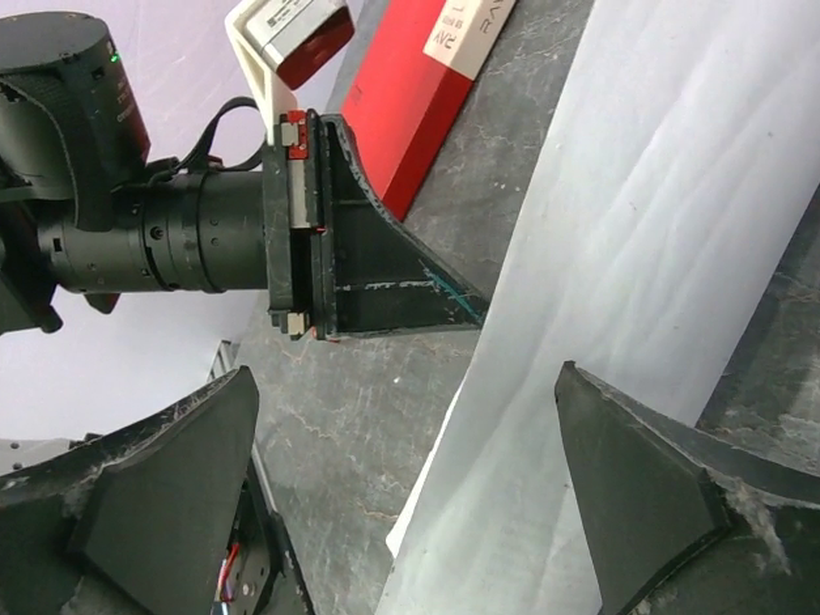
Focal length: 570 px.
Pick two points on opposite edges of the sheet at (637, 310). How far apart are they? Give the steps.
Physical size ≈ 7.3 cm
Opposite edges: (510, 245), (728, 357)
Apparent size = √((728 - 510)² + (357 - 245)²) = 245 px
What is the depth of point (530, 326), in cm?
15.6
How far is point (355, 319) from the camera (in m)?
0.264
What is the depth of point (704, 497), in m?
0.074
